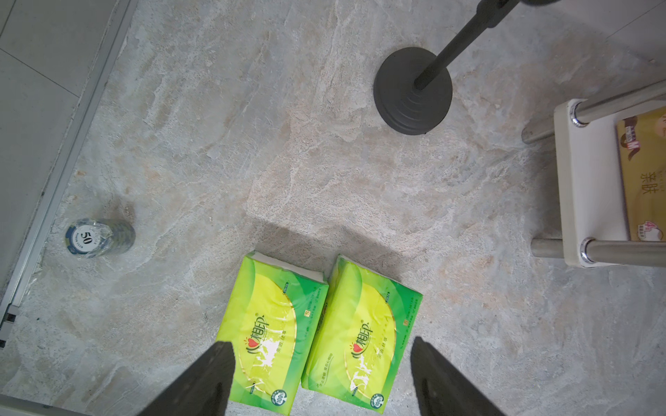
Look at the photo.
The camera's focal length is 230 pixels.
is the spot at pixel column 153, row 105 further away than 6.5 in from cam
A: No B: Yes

B

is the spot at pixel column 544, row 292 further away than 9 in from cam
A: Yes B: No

A

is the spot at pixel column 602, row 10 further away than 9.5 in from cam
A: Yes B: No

A

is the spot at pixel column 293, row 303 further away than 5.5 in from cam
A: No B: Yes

B

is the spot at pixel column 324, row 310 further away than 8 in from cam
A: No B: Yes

B

